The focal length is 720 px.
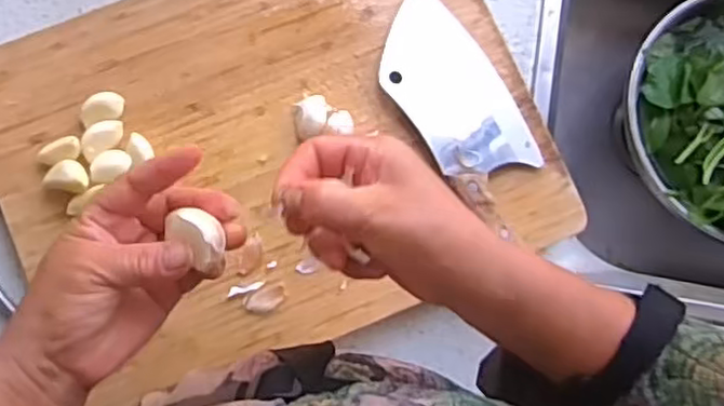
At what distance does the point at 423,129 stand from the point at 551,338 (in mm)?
213

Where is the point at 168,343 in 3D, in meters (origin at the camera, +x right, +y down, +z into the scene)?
(-0.136, 0.099, 0.507)

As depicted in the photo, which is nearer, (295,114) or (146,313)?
(146,313)

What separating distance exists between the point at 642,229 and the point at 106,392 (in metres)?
0.544

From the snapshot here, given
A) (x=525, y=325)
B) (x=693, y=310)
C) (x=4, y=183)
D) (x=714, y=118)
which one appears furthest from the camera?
(x=714, y=118)

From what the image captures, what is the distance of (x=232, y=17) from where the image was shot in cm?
53.5

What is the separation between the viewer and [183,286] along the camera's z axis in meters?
0.401

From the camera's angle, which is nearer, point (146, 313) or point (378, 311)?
point (146, 313)

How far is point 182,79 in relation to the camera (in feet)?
1.730

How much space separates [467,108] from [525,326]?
0.720ft

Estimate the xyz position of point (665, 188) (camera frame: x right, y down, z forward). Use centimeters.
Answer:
(28.2, -1.4, 68.3)

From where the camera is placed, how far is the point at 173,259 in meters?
0.357

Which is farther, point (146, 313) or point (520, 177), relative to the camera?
point (520, 177)

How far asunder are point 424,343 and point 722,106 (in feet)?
1.300

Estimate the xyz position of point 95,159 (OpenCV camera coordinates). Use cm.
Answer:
(-18.9, -3.1, 50.3)

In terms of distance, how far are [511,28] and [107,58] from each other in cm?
31.6

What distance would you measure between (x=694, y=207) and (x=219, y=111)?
455mm

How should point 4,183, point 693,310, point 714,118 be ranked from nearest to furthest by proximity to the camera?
point 4,183
point 693,310
point 714,118

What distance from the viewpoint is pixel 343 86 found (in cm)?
53.6

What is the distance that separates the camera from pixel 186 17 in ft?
1.748

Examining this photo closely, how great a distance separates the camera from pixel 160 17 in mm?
531

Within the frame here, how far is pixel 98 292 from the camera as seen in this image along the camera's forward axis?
0.355 meters

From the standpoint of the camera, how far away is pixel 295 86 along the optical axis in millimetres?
534
